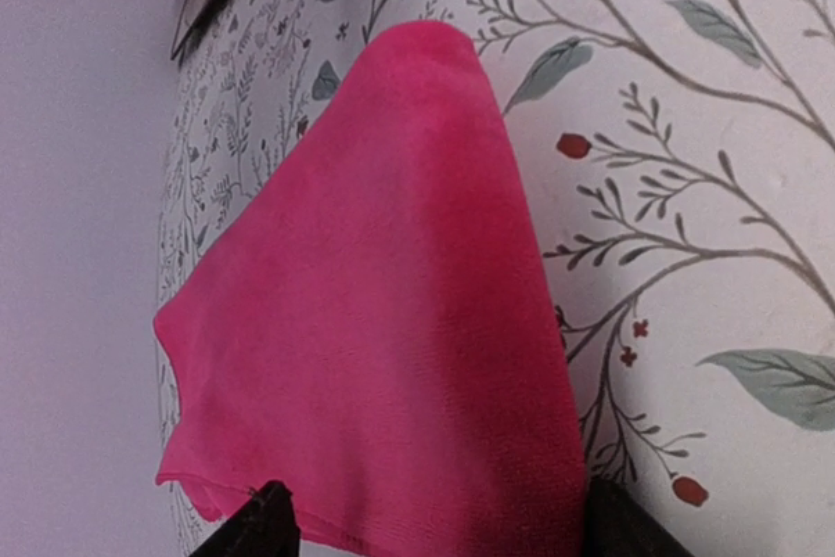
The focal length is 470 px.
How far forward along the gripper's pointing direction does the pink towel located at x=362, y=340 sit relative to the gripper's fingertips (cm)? 5.2
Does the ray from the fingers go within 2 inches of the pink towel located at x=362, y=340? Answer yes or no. Yes.
